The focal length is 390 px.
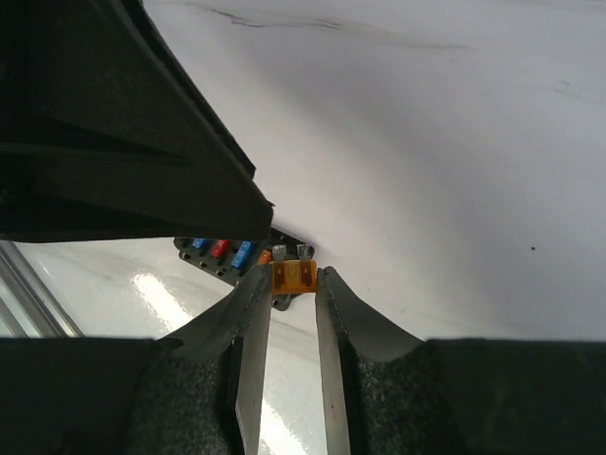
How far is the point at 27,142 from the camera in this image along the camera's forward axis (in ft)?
0.297

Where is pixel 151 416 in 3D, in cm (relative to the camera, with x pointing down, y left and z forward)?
(1.7, 1.3, 3.4)

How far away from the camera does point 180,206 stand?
4.53 inches

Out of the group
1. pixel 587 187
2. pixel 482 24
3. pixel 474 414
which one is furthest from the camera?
pixel 482 24

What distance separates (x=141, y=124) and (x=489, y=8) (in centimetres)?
30.1

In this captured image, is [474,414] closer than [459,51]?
Yes

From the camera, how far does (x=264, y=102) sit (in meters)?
0.316

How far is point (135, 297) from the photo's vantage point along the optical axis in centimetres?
31.5

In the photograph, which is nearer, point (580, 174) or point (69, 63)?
point (69, 63)

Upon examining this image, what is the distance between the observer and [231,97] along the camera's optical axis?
322mm

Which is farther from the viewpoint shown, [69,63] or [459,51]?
[459,51]

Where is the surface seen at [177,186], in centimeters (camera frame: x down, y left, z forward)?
(-1.2, 3.6, 11.2)

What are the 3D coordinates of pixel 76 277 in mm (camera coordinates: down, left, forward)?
(43, 194, 327)

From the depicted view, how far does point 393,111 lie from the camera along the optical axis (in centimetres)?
29.6

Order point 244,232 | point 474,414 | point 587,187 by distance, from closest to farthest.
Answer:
point 474,414 < point 244,232 < point 587,187

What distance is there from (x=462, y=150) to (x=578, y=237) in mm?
97

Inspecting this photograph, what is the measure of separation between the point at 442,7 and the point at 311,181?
171mm

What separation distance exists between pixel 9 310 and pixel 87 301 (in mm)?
73

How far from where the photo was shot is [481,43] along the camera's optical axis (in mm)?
291

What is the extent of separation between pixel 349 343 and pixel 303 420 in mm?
233

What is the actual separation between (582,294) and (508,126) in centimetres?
12.6

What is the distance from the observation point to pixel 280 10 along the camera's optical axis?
32.5cm

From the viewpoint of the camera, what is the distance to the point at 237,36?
12.96 inches
